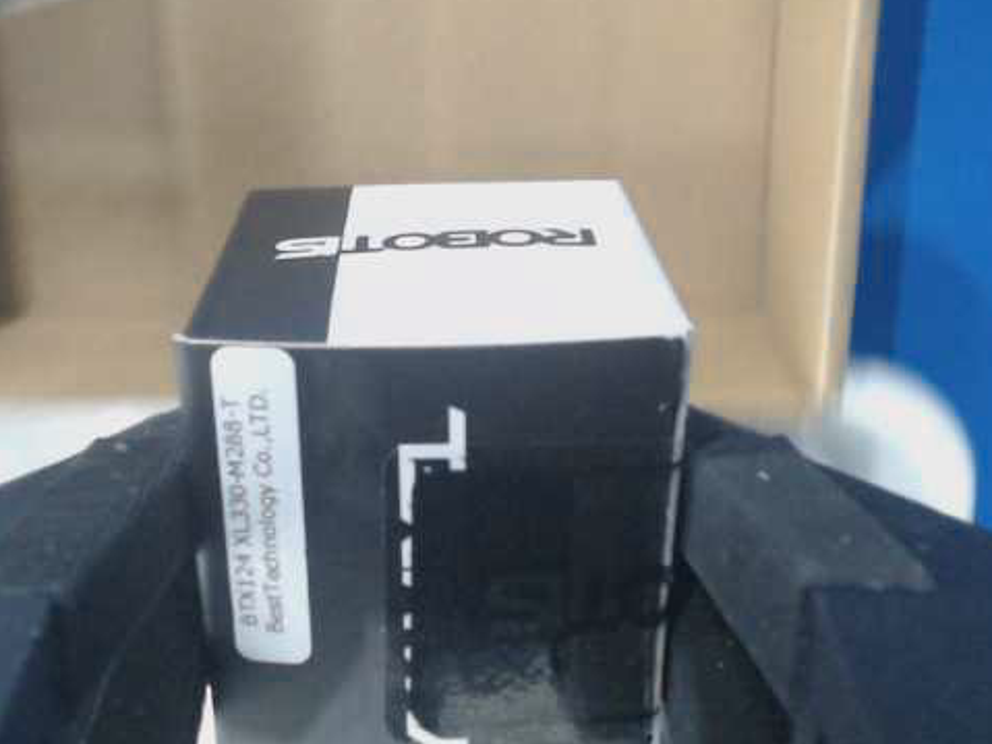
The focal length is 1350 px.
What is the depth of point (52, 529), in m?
0.105
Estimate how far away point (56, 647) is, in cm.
9.6
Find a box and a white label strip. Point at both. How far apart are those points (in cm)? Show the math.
Box: pixel (435, 374), depth ≈ 12.5 cm
White label strip: pixel (255, 405), depth ≈ 12.7 cm
Offset in the image plane ≈ 1.7 cm
Depth offset = 12.7 − 12.5 = 0.2 cm
Distance = √(offset in the image plane² + depth offset²) = √(1.7² + 0.2²) = 1.7 cm
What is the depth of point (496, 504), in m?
0.130
